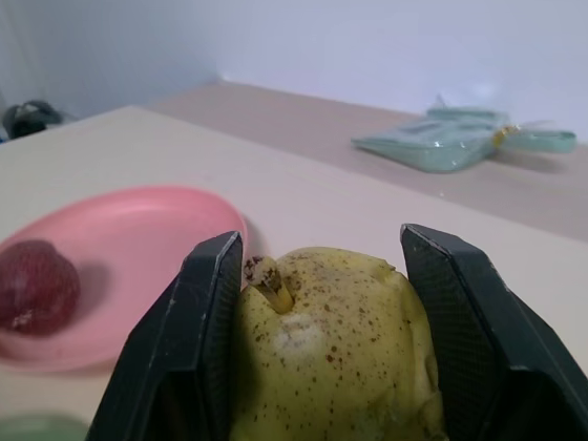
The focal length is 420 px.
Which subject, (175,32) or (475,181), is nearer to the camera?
(475,181)

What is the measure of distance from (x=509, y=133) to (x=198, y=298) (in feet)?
1.496

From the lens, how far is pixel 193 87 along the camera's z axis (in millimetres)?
818

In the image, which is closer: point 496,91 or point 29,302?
point 29,302

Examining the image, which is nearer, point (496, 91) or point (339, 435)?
point (339, 435)

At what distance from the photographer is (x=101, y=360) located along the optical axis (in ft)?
0.736

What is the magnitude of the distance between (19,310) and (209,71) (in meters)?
0.666

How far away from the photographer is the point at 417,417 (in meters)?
0.073

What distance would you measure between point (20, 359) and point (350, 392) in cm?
24.1

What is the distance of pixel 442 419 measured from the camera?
0.074 meters

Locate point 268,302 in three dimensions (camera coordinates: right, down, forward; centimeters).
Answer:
(-0.5, 1.6, 8.0)

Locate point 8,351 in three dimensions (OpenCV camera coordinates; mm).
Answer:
(-169, 78, 237)

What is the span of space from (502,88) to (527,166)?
0.124 meters

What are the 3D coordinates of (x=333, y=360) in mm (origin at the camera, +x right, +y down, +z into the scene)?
(7, 24, 70)

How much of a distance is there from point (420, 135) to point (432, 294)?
39.5 centimetres

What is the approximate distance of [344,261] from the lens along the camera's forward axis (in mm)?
91

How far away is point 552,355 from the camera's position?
0.061 m

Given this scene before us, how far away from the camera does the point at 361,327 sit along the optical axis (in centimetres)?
7.5

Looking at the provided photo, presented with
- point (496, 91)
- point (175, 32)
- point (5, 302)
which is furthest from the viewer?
point (175, 32)

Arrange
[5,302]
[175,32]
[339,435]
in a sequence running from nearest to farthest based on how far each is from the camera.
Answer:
1. [339,435]
2. [5,302]
3. [175,32]

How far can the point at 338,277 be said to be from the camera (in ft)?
0.281

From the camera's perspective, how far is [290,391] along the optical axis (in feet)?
0.225
